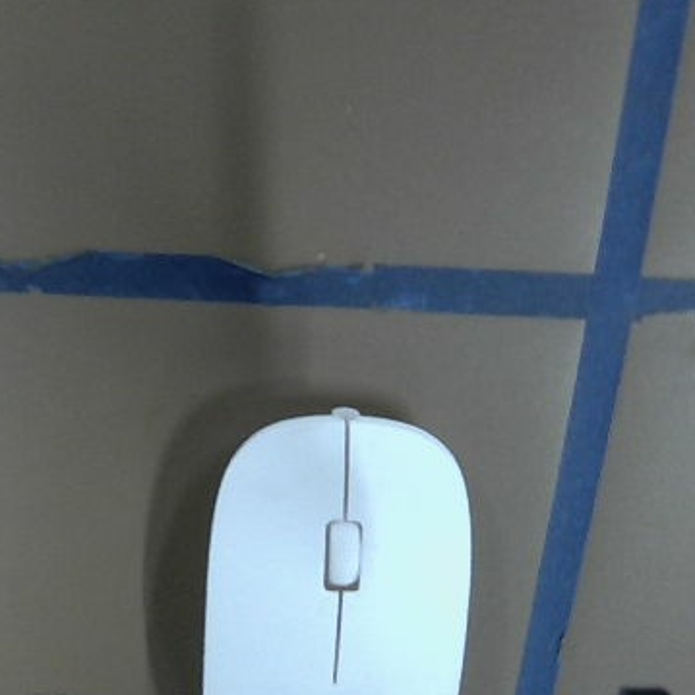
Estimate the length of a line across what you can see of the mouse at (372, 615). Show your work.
True span ≈ 5.6 cm
Endpoints: (205, 608), (468, 620)
Span in the image = √((468 - 205)² + (620 - 608)²) = 263 px
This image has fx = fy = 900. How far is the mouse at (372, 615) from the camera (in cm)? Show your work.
Depth = focal length × true span / span in the image = 900 × 5.6 / 263 = 19.2 cm
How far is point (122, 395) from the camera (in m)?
0.194
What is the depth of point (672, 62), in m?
0.171
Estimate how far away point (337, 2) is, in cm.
16.6
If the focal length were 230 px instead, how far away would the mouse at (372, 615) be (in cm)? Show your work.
Depth = focal length × true span / span in the image = 230 × 5.6 / 263 = 4.9 cm
